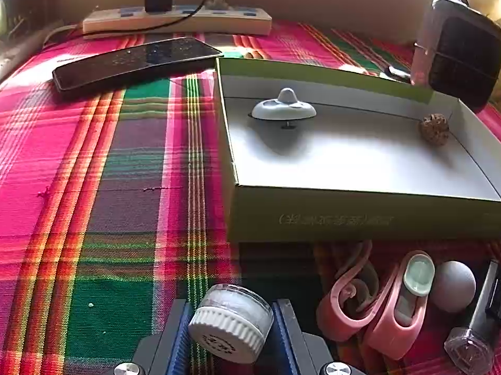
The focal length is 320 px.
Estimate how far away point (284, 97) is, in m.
0.201
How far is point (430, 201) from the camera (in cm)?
13.5
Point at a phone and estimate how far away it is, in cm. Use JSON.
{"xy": [136, 65], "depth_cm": 25.4}
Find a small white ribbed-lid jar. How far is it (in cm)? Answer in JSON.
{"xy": [231, 323], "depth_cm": 9.9}
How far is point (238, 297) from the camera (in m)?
0.107
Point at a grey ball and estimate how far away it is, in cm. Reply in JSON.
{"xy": [453, 286], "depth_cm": 12.3}
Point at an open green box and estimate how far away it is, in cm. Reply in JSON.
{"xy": [362, 217], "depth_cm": 14.1}
